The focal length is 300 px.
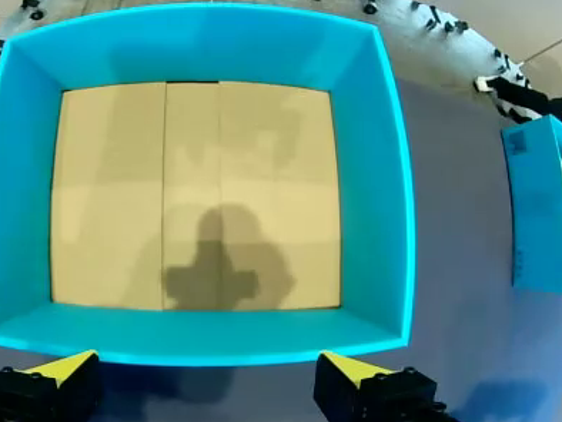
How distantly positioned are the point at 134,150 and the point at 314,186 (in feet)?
0.717

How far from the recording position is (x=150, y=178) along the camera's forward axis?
321 millimetres

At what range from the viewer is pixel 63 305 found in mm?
271

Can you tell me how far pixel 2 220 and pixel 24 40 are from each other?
18.8 cm

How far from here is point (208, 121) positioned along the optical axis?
1.127ft

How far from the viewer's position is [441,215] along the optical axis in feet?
1.371

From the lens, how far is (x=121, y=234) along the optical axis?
30.7cm

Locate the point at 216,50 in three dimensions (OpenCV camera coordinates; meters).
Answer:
(-0.060, -0.175, 0.288)

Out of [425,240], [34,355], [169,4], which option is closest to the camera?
[169,4]

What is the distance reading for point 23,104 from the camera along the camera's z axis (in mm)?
216

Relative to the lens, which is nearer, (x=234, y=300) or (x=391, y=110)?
(x=391, y=110)

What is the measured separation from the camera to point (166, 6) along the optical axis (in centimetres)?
21.3

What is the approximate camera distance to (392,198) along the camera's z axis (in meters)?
0.261

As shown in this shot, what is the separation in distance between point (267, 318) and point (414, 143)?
327 mm

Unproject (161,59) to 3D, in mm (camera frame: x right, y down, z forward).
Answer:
(-122, -174, 288)

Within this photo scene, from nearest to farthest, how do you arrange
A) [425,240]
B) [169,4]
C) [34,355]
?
[169,4]
[34,355]
[425,240]

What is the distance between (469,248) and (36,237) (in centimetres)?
61.5

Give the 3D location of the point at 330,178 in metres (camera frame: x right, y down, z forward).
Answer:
(0.062, -0.040, 0.373)

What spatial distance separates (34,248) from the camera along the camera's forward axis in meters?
0.249

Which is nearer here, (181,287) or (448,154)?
(181,287)

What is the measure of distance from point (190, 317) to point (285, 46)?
305 mm

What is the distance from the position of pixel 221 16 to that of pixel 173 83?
5.28 inches

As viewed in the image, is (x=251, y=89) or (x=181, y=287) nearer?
(x=181, y=287)
